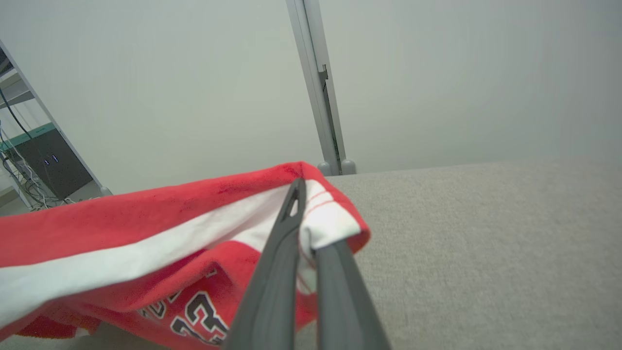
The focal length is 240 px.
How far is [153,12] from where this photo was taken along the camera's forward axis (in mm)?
569

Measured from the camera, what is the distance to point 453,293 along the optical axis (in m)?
0.183

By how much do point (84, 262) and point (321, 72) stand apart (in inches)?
21.70

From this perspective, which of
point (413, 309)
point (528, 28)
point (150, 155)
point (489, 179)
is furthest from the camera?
point (150, 155)

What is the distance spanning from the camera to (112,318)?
15.8 cm

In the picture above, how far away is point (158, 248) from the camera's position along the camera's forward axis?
0.433ft

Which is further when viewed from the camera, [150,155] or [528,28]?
[150,155]

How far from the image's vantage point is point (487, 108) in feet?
1.693

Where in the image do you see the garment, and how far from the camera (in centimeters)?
[121,242], 13.6 centimeters

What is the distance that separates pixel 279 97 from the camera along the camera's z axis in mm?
615

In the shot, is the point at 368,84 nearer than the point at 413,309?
No

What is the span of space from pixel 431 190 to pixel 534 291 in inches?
5.80

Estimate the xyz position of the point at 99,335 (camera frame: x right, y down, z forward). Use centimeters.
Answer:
(-20.6, 16.0, 21.9)

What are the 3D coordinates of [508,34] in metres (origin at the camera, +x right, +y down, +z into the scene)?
(0.384, -0.267, 0.439)

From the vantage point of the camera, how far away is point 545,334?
0.480 ft

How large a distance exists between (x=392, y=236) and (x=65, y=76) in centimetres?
106.7

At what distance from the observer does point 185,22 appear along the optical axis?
566 millimetres

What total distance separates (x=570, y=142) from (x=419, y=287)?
61.0 centimetres
